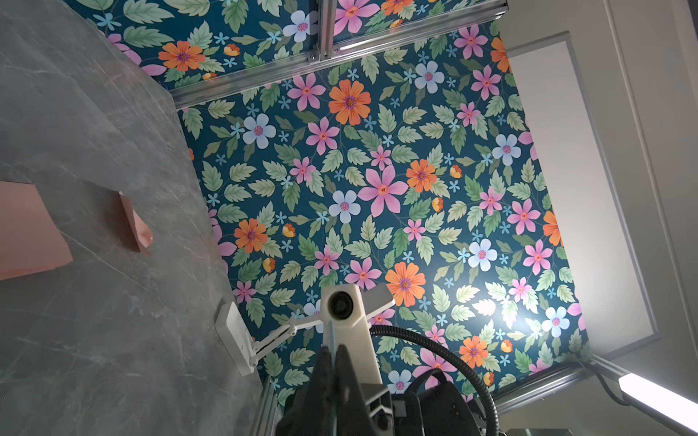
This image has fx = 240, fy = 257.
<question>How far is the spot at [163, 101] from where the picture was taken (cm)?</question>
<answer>approx. 53.3 cm</answer>
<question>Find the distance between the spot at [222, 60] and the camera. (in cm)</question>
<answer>approx. 55.9 cm</answer>
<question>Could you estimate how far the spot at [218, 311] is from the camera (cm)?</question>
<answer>approx. 50.3 cm</answer>
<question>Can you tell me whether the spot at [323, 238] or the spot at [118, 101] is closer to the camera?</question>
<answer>the spot at [118, 101]</answer>
